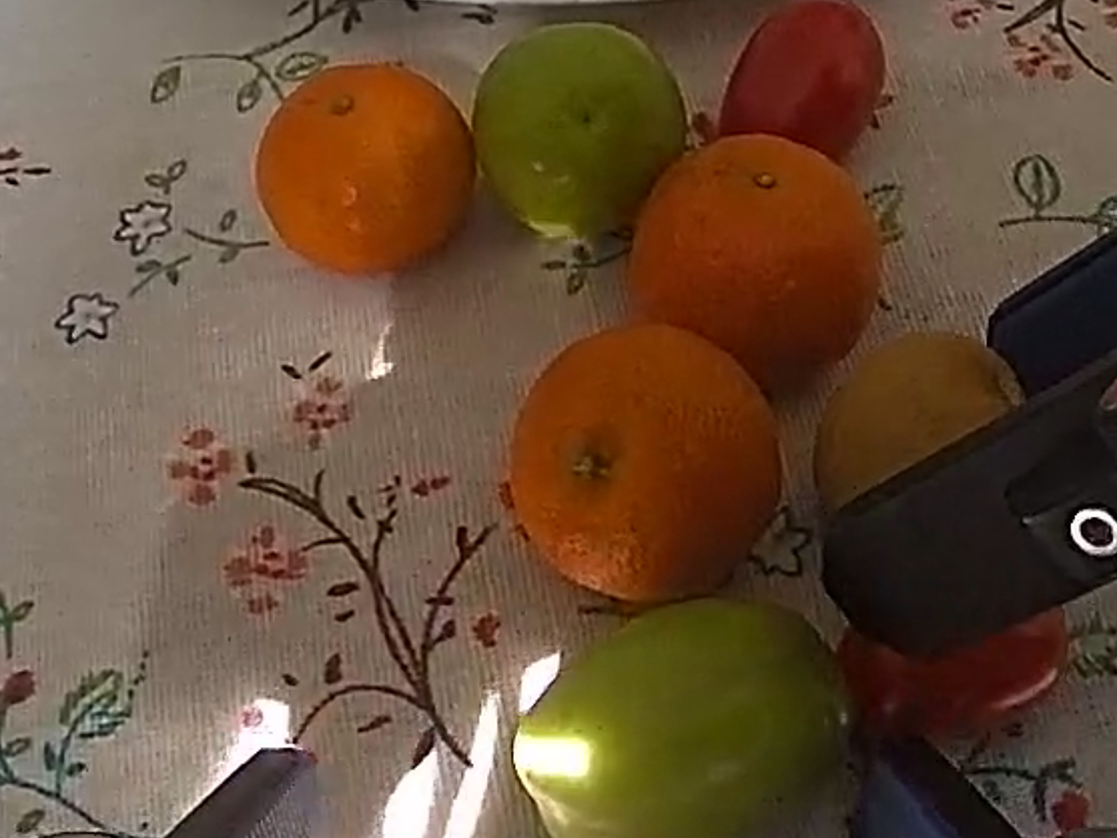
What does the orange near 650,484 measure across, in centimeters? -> 3.2
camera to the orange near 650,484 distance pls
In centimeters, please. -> 16.8
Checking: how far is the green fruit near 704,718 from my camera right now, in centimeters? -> 15.1
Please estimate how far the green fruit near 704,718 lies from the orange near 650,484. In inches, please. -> 1.1
